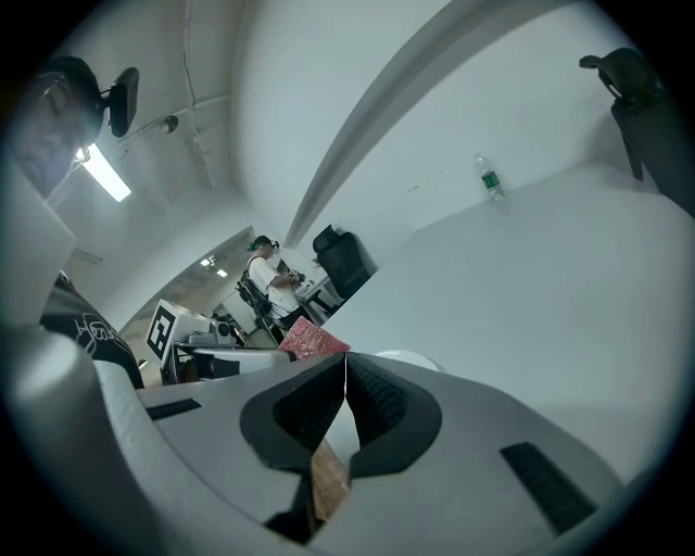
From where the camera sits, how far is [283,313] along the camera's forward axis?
4.821 ft

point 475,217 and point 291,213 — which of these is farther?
point 291,213

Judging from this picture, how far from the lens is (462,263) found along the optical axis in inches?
15.02

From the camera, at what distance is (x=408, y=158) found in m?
0.745

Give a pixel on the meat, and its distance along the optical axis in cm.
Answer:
(313, 339), 15.7 cm

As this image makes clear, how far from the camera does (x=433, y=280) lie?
408 mm

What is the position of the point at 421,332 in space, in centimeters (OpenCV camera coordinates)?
(14.1, 10.7, 28.6)

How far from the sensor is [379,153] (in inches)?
32.93

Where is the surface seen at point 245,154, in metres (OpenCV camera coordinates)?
(-1.251, -1.499, 1.562)

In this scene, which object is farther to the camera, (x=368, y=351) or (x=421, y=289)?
(x=421, y=289)

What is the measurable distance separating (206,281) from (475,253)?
560.7 cm

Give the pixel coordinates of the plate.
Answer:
(408,359)

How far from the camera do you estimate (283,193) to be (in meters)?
1.542

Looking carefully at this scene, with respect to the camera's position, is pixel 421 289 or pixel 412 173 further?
pixel 412 173

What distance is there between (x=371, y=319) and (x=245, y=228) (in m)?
2.872

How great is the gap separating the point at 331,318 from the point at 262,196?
209.1cm

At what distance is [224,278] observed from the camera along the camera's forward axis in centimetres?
412.5

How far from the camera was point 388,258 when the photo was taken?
136.5cm

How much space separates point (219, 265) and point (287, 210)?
152.76 inches
